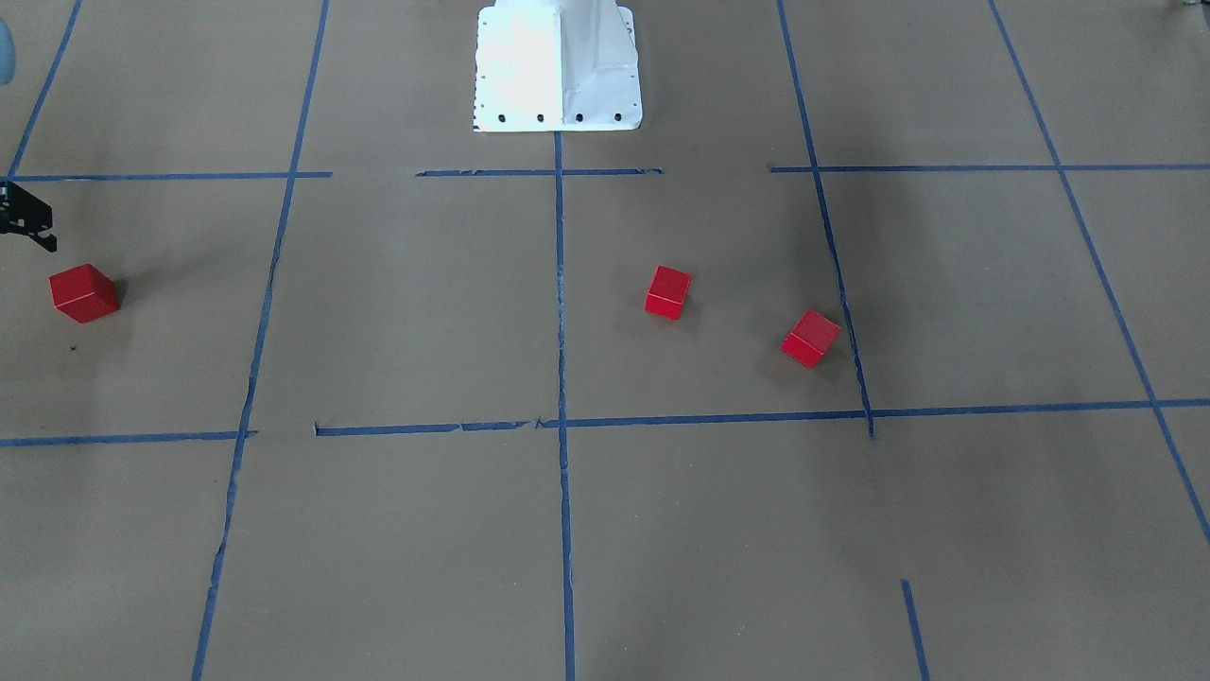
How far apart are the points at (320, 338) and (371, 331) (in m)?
0.07
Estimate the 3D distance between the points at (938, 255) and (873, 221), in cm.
10.4
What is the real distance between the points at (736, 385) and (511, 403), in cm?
29.8
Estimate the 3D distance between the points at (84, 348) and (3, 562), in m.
0.27
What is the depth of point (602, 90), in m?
1.05
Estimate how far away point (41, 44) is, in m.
1.05
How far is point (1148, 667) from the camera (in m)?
0.75
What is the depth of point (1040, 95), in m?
1.12
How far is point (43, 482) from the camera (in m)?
0.78
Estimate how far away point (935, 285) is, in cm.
94.6
